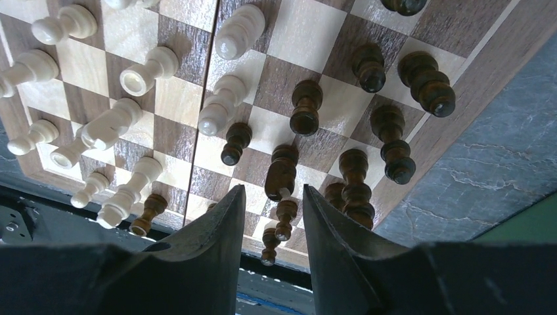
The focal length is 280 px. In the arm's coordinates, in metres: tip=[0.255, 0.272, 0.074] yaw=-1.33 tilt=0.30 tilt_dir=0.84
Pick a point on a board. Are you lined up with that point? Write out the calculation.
Board: at (316, 29)
Going straight down, the gripper lands at: (275, 183)
Error right in the image: about 0.015 m
Error up in the image: about 0.073 m
Image right, in the arm's axes = (cos(yaw), sin(yaw)) = (cos(-1.33), sin(-1.33)) = (0.238, -0.971)
Image up, in the arm's axes = (-sin(yaw), cos(yaw)) = (0.971, 0.238)
Move = error right * image right + error up * image up = 0.015 * (0.238, -0.971) + 0.073 * (0.971, 0.238) = (0.074, 0.003) m
New position = tip + move = (0.255, 0.272) + (0.074, 0.003) = (0.329, 0.275) m
Distance to move = sqrt(0.074^2 + 0.003^2) = 0.074 m
Lined up (within 0.02 m)? 0.074 >= 0.02, so no
